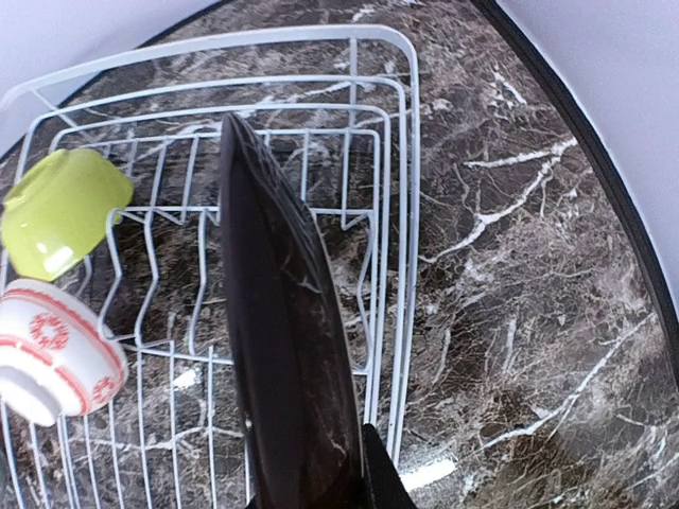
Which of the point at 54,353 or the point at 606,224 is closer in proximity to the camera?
the point at 54,353

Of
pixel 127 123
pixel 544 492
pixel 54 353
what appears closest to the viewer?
pixel 54 353

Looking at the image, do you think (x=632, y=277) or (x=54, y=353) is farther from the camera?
(x=632, y=277)

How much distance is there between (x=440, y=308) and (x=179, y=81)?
1.010 feet

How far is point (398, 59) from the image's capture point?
28.6 centimetres

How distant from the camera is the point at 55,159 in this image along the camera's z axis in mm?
192

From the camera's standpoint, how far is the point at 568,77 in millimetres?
308

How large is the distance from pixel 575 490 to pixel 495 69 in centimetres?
38.7

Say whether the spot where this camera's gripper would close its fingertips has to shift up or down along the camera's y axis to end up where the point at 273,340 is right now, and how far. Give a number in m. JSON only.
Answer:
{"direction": "up", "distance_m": 0.038}

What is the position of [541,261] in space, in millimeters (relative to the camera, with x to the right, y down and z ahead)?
(167, 5, 254)

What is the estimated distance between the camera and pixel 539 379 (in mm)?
242

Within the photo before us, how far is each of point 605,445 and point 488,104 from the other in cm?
32.0

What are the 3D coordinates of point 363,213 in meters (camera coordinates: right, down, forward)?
(0.025, -0.031, 0.270)

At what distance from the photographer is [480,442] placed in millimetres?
240

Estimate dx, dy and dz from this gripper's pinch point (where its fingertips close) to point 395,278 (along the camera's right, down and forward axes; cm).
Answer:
(4.7, -3.5, 16.8)

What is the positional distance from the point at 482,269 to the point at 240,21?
322 millimetres

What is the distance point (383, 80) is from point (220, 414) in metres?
0.303

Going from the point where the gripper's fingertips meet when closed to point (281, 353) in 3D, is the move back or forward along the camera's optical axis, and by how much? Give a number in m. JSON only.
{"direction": "back", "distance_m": 0.034}

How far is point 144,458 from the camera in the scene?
0.259 metres

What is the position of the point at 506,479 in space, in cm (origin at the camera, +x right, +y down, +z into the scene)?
(14.4, 18.2, 23.3)

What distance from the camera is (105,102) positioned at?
0.311 metres

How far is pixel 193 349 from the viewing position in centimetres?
26.8

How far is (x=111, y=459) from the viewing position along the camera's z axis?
0.261 metres

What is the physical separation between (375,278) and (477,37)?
24.9 cm

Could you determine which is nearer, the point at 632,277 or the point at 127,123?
the point at 632,277

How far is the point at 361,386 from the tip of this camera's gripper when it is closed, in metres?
0.168

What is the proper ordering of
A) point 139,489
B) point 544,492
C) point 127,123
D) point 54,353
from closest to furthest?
1. point 54,353
2. point 544,492
3. point 139,489
4. point 127,123
